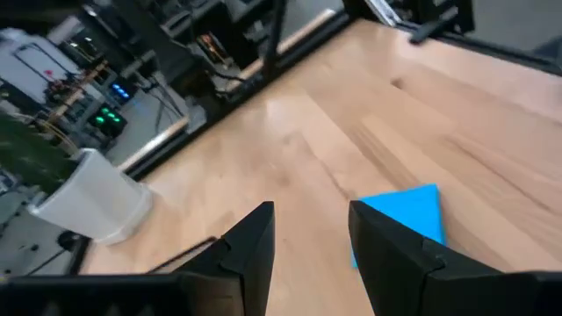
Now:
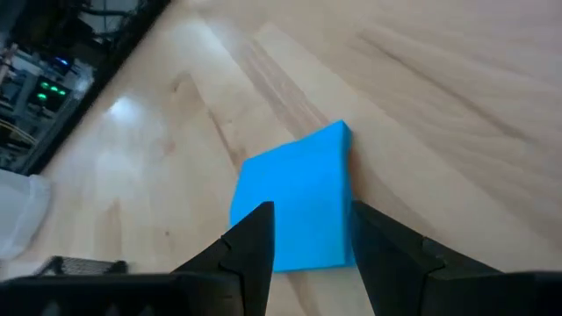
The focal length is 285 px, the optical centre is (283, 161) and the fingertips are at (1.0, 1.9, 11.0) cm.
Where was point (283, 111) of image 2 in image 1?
[386, 172]
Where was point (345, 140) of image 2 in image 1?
[437, 197]
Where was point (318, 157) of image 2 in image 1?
[420, 203]
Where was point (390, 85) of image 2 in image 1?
[466, 169]
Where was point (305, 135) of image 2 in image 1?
[405, 189]
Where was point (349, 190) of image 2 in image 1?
[443, 231]
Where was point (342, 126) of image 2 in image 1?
[435, 187]
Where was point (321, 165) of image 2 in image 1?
[423, 208]
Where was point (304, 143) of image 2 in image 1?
[406, 193]
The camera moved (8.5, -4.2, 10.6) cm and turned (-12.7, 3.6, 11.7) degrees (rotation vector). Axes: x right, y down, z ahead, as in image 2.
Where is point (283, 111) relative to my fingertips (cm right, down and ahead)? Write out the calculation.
In image 1: (386, 172)
Lens distortion: small
Corrected for the turn = (386, 172) rotated by (12.7, -3.6, -11.7) degrees = (362, 89)
Disparity in x = 362 - 283 = 79 px
Pixels from centre = 362 - 283 = 79 px
Depth = (focal length · move right - pixels from centre · move ahead) / disparity = (285 · 8.5 - 79 · 10.6) / 79 = (2422.5 - 837.4) / 79 = 1585.1 / 79 = 20.1 cm
Right of the camera = (x - centre x) · depth / focal length = (283 - 283) · 20.1 / 285 = 0.0 cm
Down from the camera = (y - centre y) · depth / focal length = (111 - 161) · 20.1 / 285 = -3.5 cm
From the fingertips = (right, down, depth) - fingertips = (0.0, -3.5, 20.1) - (1.0, 1.9, 11.0) = (-1.0, -5.4, 9.1) cm
Is that point where the fingertips would close? no
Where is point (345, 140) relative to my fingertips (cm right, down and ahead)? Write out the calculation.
In image 1: (437, 197)
Lens distortion: small
Corrected for the turn = (437, 197) rotated by (12.7, -3.6, -11.7) degrees = (413, 104)
Disparity in x = 413 - 345 = 68 px
Pixels from centre = 413 - 283 = 130 px
Depth = (focal length · move right - pixels from centre · move ahead) / disparity = (285 · 8.5 - 130 · 10.6) / 68 = (2422.5 - 1378) / 68 = 1044.5 / 68 = 15.4 cm
Right of the camera = (x - centre x) · depth / focal length = (345 - 283) · 15.4 / 285 = 3.4 cm
Down from the camera = (y - centre y) · depth / focal length = (140 - 161) · 15.4 / 285 = -1.1 cm
From the fingertips = (right, down, depth) - fingertips = (3.4, -1.1, 15.4) - (1.0, 1.9, 11.0) = (2.4, -3.0, 4.4) cm
Is that point where the fingertips would close? no
